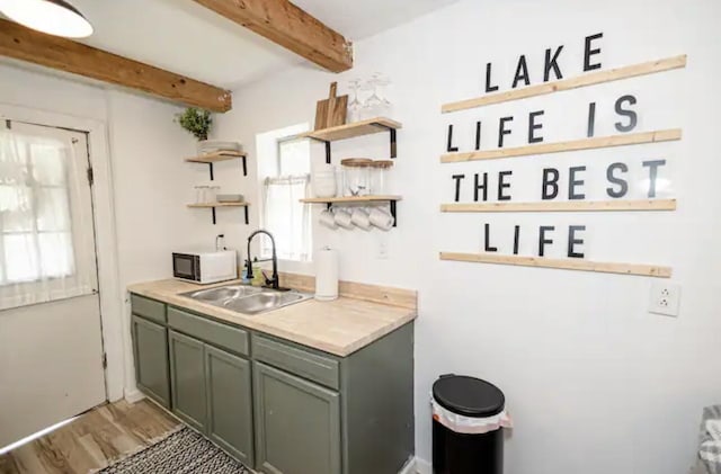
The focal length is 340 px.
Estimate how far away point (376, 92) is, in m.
1.968
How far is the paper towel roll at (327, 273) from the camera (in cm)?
214.8
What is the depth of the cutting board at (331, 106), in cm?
213.6
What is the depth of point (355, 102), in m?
2.010
